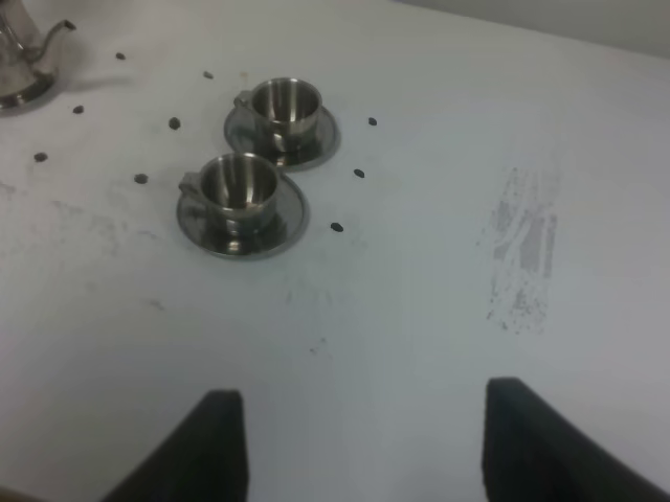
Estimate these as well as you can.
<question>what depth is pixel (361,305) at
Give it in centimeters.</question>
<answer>43.0 centimeters from the camera.</answer>
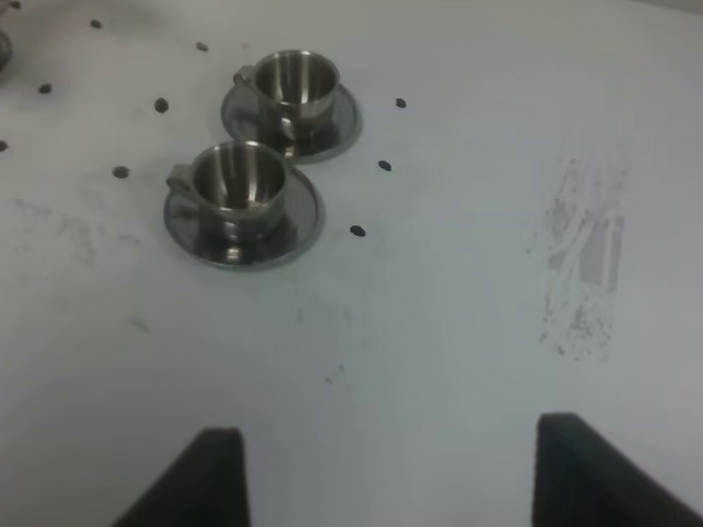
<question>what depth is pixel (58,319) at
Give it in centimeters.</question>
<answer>41.8 centimeters from the camera.</answer>
